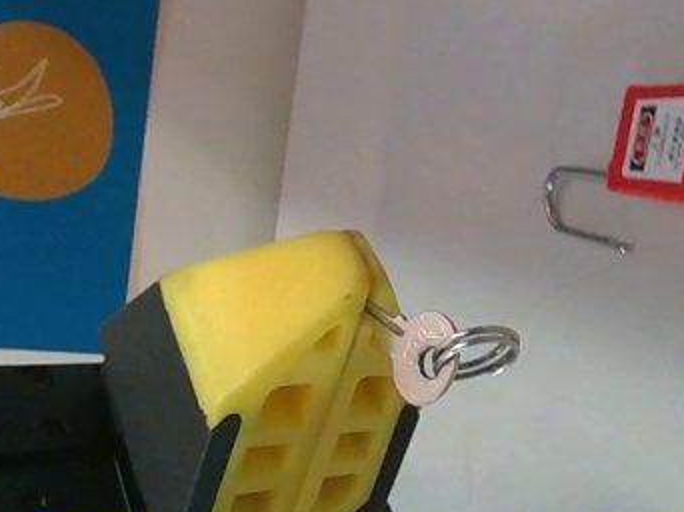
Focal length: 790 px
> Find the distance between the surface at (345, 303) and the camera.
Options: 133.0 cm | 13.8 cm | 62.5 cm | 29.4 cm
13.8 cm
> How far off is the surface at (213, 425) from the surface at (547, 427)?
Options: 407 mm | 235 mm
235 mm
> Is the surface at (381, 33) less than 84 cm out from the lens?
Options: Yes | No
Yes
